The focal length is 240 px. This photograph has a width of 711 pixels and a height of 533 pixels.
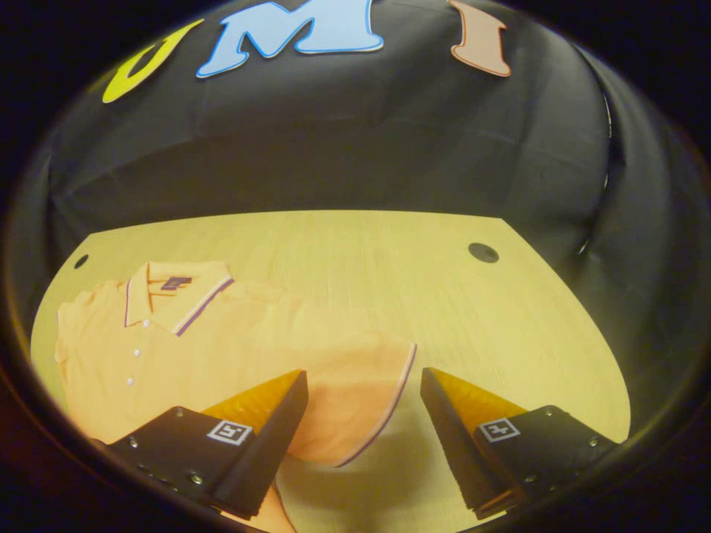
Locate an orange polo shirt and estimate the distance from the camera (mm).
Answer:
(200, 348), 178 mm

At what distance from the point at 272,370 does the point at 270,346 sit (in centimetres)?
2.7

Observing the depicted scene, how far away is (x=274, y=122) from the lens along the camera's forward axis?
1.020 feet

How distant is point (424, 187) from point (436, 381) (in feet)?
1.310

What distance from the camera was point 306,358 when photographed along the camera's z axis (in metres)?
0.184

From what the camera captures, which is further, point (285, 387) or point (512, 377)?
point (512, 377)

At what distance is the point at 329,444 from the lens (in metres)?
0.122

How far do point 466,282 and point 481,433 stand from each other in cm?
23.9

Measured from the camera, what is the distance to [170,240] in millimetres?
322

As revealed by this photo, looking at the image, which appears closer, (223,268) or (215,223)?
(223,268)

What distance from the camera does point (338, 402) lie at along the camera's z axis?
15.3 cm

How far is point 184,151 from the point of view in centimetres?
30.8

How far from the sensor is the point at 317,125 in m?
0.326

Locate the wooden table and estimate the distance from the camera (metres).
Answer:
(407, 281), 0.269 metres

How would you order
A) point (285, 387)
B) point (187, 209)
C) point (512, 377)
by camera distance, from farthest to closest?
point (187, 209)
point (512, 377)
point (285, 387)

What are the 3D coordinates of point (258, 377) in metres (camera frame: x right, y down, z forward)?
(-0.082, 0.104, 0.163)

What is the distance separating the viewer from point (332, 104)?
30.2 centimetres

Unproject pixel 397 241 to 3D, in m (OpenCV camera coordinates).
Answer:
(0.061, -0.041, 0.338)

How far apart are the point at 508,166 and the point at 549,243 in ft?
0.852
